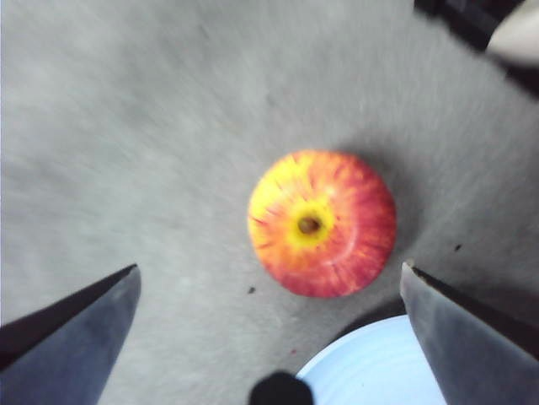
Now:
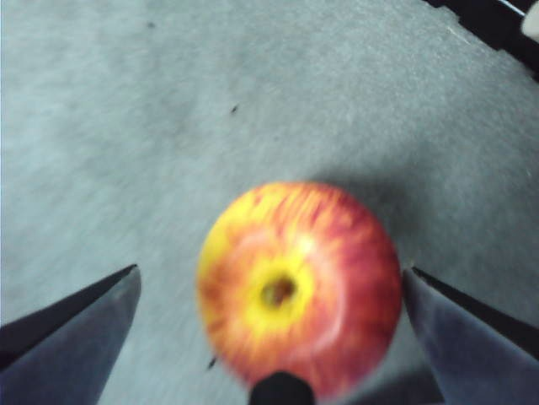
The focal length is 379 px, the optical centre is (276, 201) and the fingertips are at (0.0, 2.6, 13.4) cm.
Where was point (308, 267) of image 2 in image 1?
[332, 206]
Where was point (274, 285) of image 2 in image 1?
[307, 218]
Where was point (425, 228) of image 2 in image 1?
[418, 190]
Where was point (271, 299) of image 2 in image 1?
[305, 227]
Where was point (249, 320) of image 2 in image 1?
[289, 241]
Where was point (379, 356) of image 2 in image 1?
[379, 267]
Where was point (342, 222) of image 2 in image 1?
[356, 177]
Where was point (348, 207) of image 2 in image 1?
[360, 167]
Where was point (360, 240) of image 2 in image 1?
[368, 189]
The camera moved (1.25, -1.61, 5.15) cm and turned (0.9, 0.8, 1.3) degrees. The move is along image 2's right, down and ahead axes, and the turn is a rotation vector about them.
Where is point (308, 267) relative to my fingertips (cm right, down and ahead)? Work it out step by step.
Same point in image 1: (332, 206)
Lens distortion: small
Without the rotation = (332, 206) rotated by (-0.9, -0.8, -1.3) degrees = (327, 211)
Parallax in y = 211 − 267 = -56 px
Pixels from centre = 211 − 201 = 10 px
Depth = (focal length × move down − pixels from centre × move ahead) / parallax = (379 × (-1.61) − 10 × 5.15) / (-56) = (-610.19 − 51.5) / (-56) = -661.69 / (-56) = 11.8 cm
Right of the camera = (x − centre x) × depth / focal length = (308 − 276) × 11.8 / 379 = 1.0 cm
Down from the camera = (y − centre y) × depth / focal length = (267 − 201) × 11.8 / 379 = 2.1 cm
Offset = (right, down, depth) − fingertips = (1.0, 2.1, 11.8) − (0.0, 2.6, 13.4) = (1.0, -0.5, -1.6) cm
Between the fingers? maybe
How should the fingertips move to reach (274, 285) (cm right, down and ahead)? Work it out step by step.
Same point in image 1: (307, 218)
Lens distortion: small
Without the rotation = (307, 218) rotated by (-0.9, -0.8, -1.3) degrees = (302, 223)
Parallax in y = 223 − 285 = -62 px
Pixels from centre = 223 − 201 = 22 px
Depth = (focal length × move down − pixels from centre × move ahead) / parallax = (379 × (-1.61) − 22 × 5.15) / (-62) = (-610.19 − 113.3) / (-62) = -723.49 / (-62) = 11.7 cm
Right of the camera = (x − centre x) × depth / focal length = (274 − 276) × 11.7 / 379 = -0.1 cm
Down from the camera = (y − centre y) × depth / focal length = (285 − 201) × 11.7 / 379 = 2.6 cm
Offset = (right, down, depth) − fingertips = (-0.1, 2.6, 11.7) − (0.0, 2.6, 13.4) = (-0.1, 0.0, -1.7) cm
Between the fingers? yes
